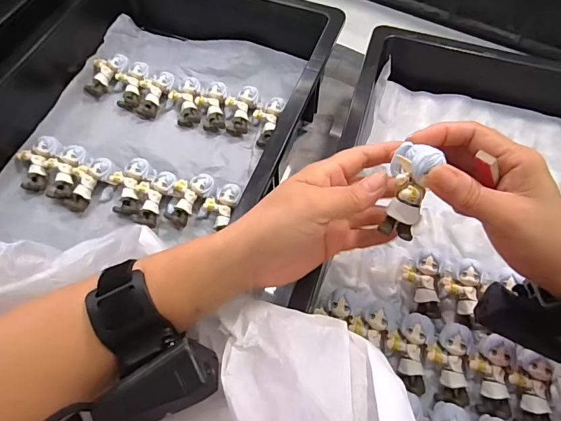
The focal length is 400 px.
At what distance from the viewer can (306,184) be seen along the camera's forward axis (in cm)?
24.7

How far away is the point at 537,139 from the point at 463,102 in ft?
0.30

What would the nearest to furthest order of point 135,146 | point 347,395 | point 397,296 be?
point 347,395
point 397,296
point 135,146

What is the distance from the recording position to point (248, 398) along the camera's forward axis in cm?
21.0

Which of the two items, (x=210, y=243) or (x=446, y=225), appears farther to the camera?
(x=446, y=225)

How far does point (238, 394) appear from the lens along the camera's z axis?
21.4 centimetres

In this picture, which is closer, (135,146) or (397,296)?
(397,296)

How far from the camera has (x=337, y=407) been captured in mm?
190

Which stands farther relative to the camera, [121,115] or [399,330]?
[121,115]

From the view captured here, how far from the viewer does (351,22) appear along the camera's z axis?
0.58 metres

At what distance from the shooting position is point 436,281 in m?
0.36

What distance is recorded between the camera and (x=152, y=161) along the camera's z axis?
1.492 feet

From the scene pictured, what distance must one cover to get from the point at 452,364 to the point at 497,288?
0.08 meters

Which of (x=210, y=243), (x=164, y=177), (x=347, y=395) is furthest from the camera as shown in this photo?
(x=164, y=177)

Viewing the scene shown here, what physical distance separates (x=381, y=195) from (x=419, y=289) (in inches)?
5.45

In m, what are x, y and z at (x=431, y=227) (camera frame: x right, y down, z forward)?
(0.152, 0.017, 0.390)

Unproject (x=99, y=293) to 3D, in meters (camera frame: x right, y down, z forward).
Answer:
(-0.105, 0.049, 0.241)

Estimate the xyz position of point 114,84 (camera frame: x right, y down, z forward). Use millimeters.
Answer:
(-204, -156, 511)

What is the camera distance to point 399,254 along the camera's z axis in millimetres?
377

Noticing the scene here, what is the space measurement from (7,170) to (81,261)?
0.23m

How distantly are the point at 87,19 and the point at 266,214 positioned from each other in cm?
43.4

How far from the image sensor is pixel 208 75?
51.1cm

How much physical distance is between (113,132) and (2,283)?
25.1 centimetres
